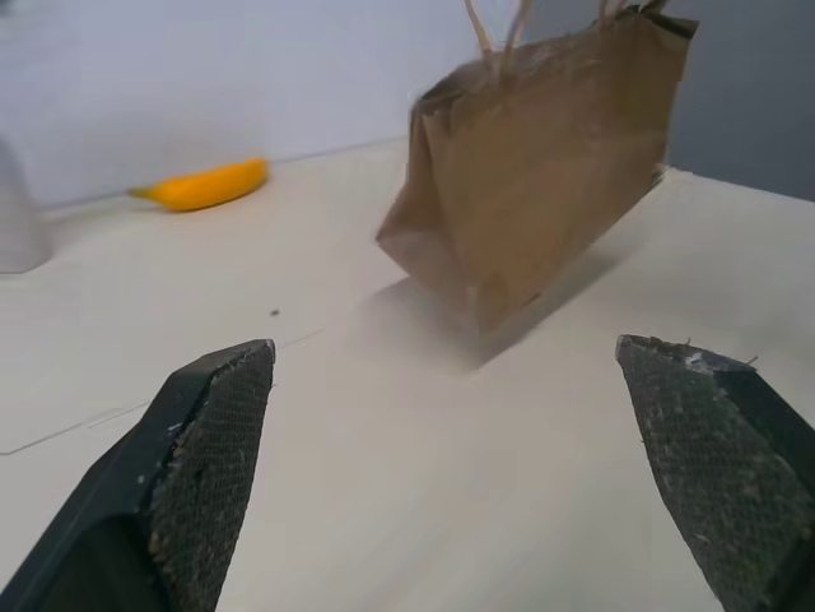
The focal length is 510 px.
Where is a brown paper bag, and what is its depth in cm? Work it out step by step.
Position in the image: (536, 191)
Opposite edges: (483, 331), (566, 34)
Apparent size = √((566 − 483)² + (331 − 34)²) = 308 px
True size ≈ 16.9 cm
Depth = focal length × true size ÷ apparent size = 510 × 16.9 ÷ 308 = 28.0 cm
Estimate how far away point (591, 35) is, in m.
0.278
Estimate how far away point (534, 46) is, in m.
0.266
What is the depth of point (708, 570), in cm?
7.4
